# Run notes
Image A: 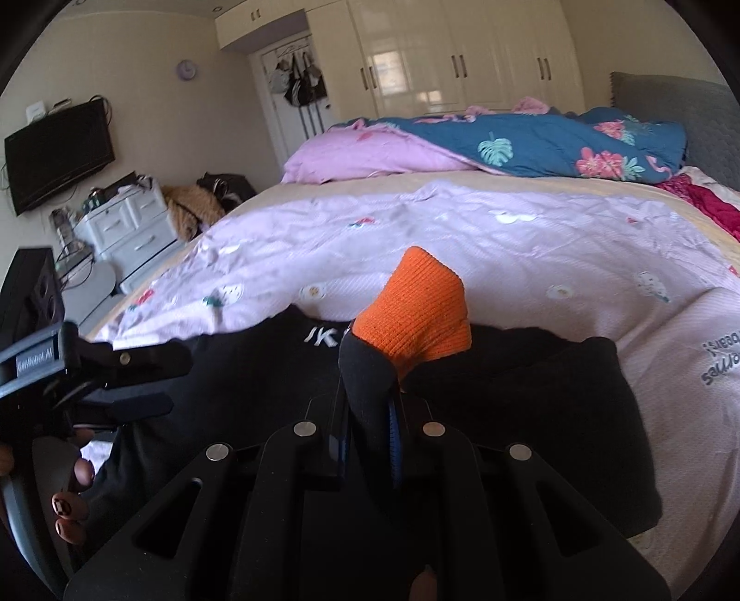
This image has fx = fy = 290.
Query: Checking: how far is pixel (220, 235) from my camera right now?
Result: 0.635 metres
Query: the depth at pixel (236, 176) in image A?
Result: 2.001 metres
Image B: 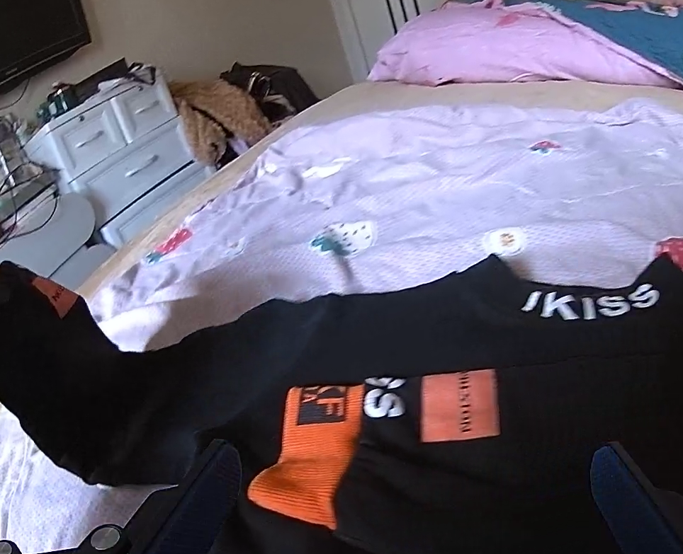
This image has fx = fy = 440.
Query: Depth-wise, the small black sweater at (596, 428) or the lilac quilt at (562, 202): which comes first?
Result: the small black sweater
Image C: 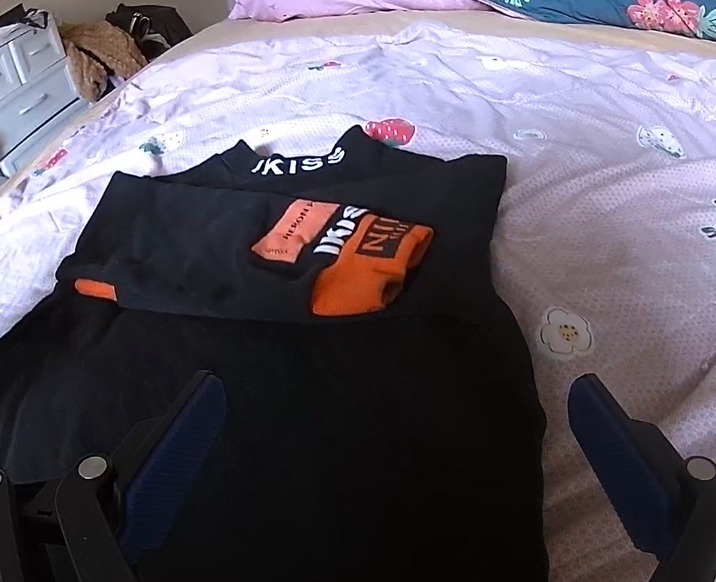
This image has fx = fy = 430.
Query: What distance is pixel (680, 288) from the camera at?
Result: 0.219 metres
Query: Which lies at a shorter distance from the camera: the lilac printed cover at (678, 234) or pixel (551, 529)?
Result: pixel (551, 529)
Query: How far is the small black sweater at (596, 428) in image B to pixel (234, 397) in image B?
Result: 0.222 metres
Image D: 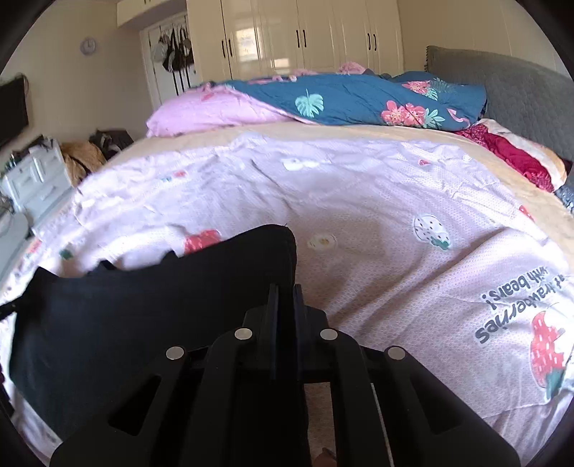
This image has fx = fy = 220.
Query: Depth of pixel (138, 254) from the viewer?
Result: 0.258 metres
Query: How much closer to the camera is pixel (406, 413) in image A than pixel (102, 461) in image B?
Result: 0.178 metres
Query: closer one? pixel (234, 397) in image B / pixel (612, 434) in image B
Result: pixel (612, 434) in image B
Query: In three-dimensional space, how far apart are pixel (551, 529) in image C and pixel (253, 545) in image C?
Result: 0.128 metres
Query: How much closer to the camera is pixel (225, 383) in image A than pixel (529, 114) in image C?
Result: 0.176 metres
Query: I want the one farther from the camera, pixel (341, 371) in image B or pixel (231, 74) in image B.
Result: pixel (231, 74) in image B
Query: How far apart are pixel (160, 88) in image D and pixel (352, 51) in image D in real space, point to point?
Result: 2.643 metres
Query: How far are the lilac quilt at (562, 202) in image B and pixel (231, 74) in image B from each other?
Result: 2.097 metres
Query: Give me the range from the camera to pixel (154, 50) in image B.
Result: 1.786 metres
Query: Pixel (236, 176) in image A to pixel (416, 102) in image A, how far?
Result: 1.661 metres
